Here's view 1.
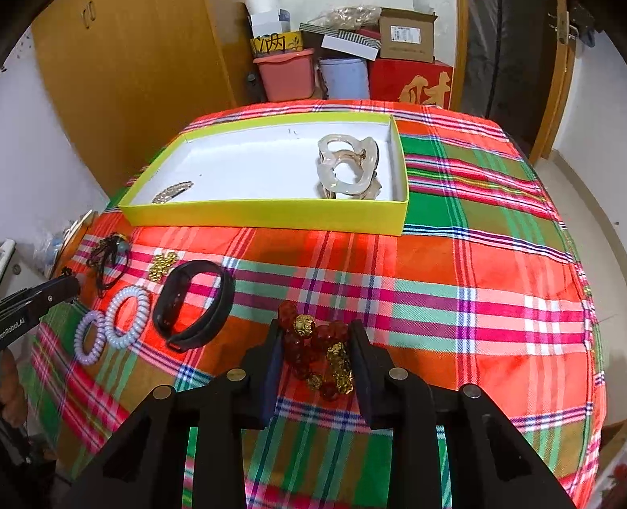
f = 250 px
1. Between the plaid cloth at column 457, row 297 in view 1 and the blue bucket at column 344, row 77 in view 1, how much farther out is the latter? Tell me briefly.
Something like 64.7cm.
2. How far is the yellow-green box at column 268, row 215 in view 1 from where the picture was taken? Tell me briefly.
Depth: 17.8cm.
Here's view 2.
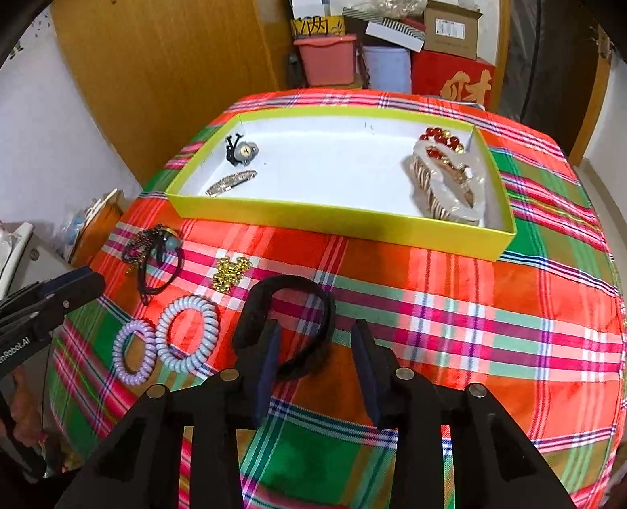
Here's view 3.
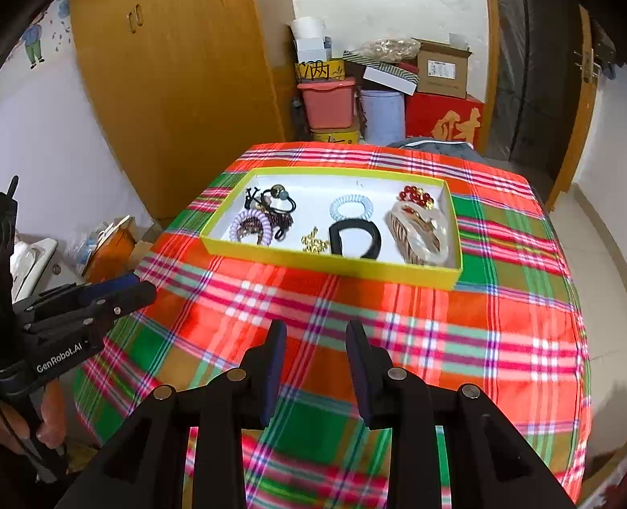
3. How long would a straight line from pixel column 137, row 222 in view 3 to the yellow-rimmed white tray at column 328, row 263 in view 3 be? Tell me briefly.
I get 122.1cm.
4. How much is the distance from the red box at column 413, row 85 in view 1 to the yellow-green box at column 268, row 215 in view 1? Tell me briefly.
That's roughly 108.6cm.
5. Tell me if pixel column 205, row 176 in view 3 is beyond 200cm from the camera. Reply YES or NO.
NO
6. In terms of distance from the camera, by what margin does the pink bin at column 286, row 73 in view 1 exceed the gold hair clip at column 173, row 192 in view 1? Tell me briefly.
My estimate is 49.9cm.
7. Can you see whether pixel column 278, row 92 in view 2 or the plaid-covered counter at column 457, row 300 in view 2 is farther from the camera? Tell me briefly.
The farther one is pixel column 278, row 92 in view 2.
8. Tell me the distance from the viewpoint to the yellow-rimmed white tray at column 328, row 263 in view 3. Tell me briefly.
It's 23.3cm away.
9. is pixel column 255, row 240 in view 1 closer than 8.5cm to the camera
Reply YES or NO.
NO
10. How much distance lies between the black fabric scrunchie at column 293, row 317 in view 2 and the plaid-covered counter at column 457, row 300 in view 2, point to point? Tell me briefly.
Close to 10.3cm.
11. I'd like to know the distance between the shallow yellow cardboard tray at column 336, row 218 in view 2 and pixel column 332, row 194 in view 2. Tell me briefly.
Straight line: 4.7cm.
